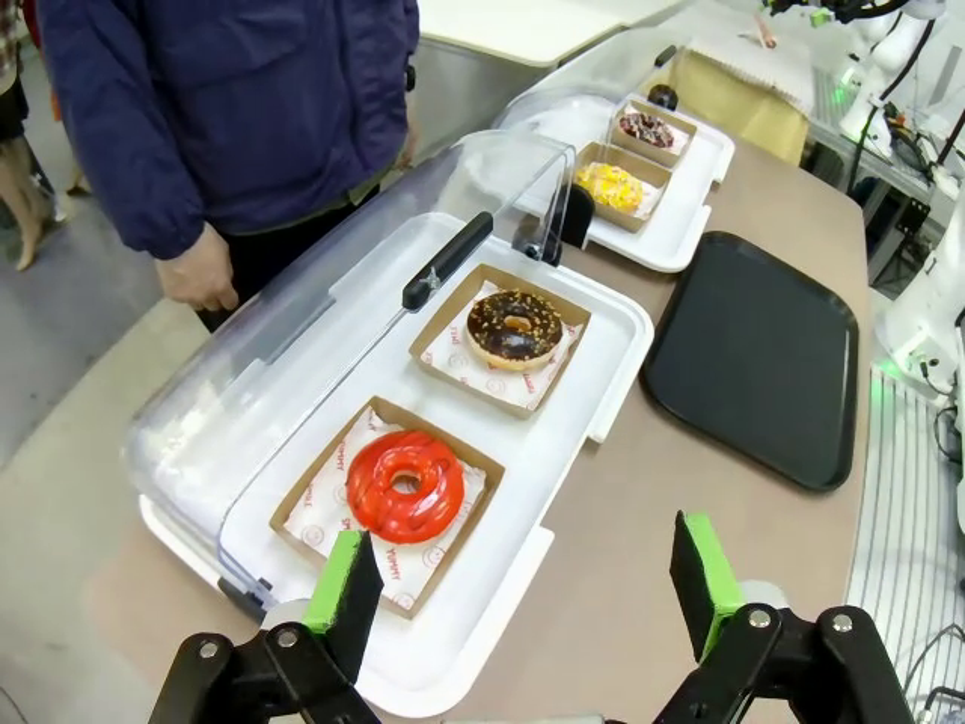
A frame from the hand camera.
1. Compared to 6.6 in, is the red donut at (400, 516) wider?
Nope
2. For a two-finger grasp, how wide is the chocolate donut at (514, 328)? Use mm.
90 mm
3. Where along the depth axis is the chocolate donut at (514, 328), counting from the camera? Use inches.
20.4 in
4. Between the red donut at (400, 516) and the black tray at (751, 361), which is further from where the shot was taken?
The black tray
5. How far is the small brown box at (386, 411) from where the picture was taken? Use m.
0.457 m
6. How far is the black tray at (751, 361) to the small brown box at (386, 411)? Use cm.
40.8 cm
